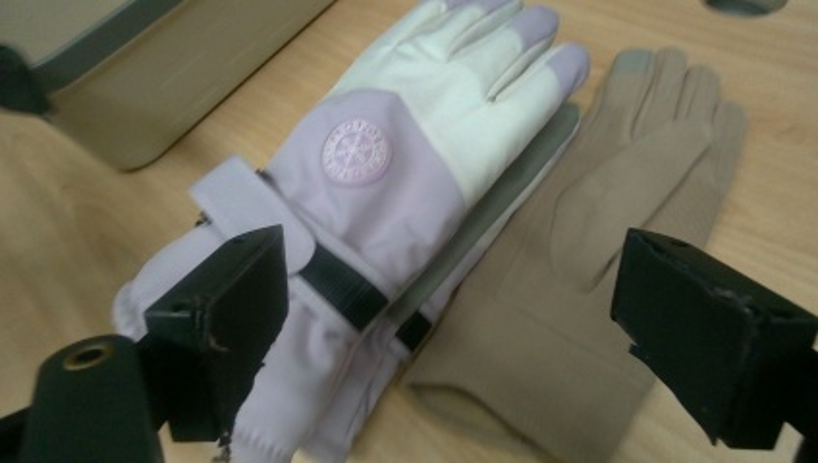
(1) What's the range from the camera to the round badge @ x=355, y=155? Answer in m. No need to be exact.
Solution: Approximately 0.17 m
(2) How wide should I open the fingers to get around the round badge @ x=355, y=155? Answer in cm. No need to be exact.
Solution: Approximately 3 cm
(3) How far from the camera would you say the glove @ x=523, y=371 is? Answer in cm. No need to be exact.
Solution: Approximately 17 cm
